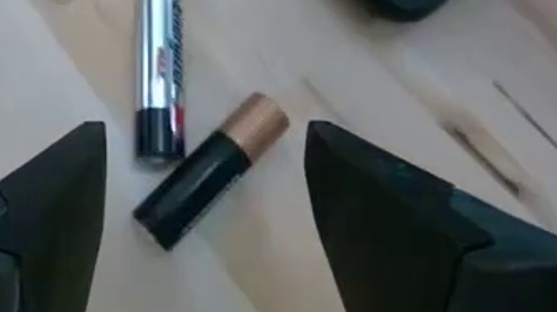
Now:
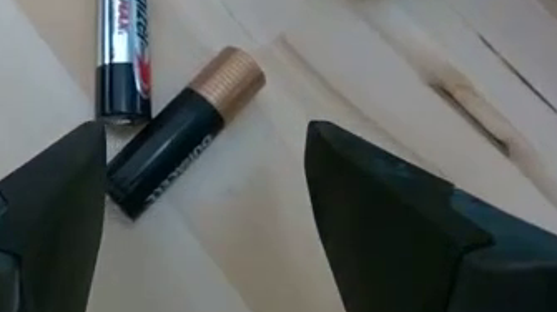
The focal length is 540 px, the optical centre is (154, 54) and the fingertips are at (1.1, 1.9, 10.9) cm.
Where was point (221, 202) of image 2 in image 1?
[248, 235]
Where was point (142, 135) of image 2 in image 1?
[176, 174]
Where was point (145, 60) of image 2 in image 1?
[180, 105]
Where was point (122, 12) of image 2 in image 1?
[160, 61]
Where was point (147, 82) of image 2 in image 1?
[181, 125]
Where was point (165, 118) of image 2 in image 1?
[197, 158]
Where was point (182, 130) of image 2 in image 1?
[212, 169]
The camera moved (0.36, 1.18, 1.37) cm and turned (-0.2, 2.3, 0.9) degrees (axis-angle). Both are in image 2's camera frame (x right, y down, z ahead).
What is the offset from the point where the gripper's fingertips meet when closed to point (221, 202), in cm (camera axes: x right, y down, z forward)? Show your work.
Match in image 1: (248, 235)
Lens distortion: small
Without the rotation = (248, 235) rotated by (0.2, -2.3, -0.9) degrees = (229, 230)
Disparity in y = 230 - 202 = 28 px
Pixels from centre = 230 - 54 = 176 px
Depth = (focal length * move down - pixels from centre * move ahead) / disparity = (540 * 1.18 - 176 * 1.37) / 28 = (637.2 - 241.12) / 28 = 396.08 / 28 = 14.1 cm
Right of the camera = (x - centre x) * depth / focal length = (221 - 154) * 14.1 / 540 = 1.7 cm
Down from the camera = (y - centre y) * depth / focal length = (202 - 54) * 14.1 / 540 = 3.9 cm
From the fingertips = (right, down, depth) - fingertips = (1.7, 3.9, 14.1) - (1.1, 1.9, 10.9) = (0.6, 2.0, 3.2) cm
Between the fingers? no
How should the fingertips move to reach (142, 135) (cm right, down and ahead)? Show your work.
Match in image 1: (176, 174)
Lens distortion: small
Without the rotation = (176, 174) rotated by (0.2, -2.3, -0.9) degrees = (156, 172)
Disparity in y = 172 - 135 = 37 px
Pixels from centre = 172 - 54 = 118 px
Depth = (focal length * move down - pixels from centre * move ahead) / disparity = (540 * 1.18 - 118 * 1.37) / 37 = (637.2 - 161.66) / 37 = 475.54 / 37 = 12.9 cm
Right of the camera = (x - centre x) * depth / focal length = (142 - 154) * 12.9 / 540 = -0.3 cm
Down from the camera = (y - centre y) * depth / focal length = (135 - 54) * 12.9 / 540 = 1.9 cm
From the fingertips = (right, down, depth) - fingertips = (-0.3, 1.9, 12.9) - (1.1, 1.9, 10.9) = (-1.4, 0.0, 2.0) cm
Between the fingers? no
